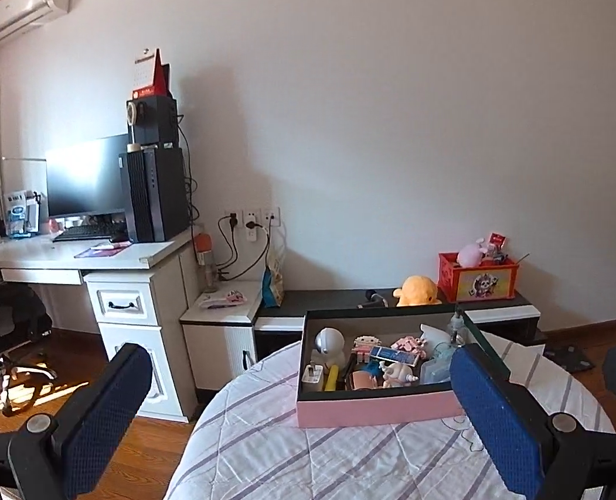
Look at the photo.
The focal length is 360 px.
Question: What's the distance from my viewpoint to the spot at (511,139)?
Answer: Looks like 1.47 m.

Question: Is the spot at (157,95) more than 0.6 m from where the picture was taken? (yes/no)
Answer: Yes.

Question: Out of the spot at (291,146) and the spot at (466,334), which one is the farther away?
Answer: Probably the spot at (291,146).

